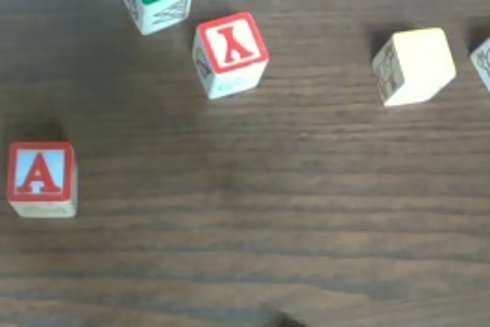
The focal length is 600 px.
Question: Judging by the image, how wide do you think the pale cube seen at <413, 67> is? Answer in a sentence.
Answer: In reality, the pale cube seen at <413, 67> is 3.9 centimetres wide.

